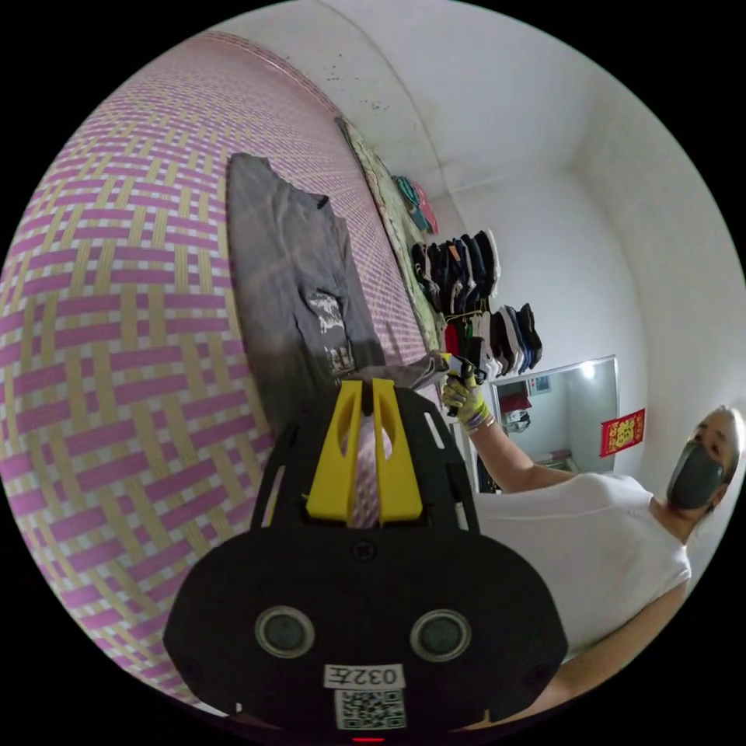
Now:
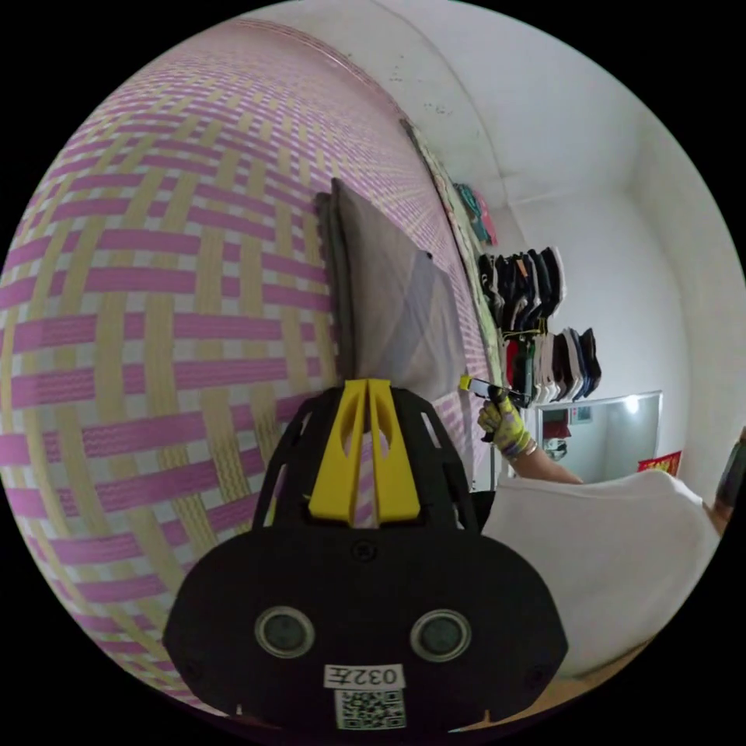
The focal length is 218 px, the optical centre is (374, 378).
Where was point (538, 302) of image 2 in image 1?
[473, 285]
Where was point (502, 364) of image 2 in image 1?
[441, 347]
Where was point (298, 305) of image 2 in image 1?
[195, 330]
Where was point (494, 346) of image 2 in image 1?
[431, 331]
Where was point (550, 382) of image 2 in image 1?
[490, 359]
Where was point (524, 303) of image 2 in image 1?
[459, 287]
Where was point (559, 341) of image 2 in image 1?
[496, 319]
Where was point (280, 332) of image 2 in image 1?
[183, 353]
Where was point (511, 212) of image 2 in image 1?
[451, 199]
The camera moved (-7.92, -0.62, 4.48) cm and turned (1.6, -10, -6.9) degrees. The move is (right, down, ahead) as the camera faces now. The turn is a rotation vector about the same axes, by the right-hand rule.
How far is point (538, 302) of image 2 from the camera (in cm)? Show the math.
In image 1: (473, 285)
Lens distortion: too large to triangulate
Depth by eye ≈ 86.5 cm
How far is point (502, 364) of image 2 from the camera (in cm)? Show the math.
In image 1: (441, 347)
Lens distortion: too large to triangulate
Depth by eye ≈ 93.1 cm
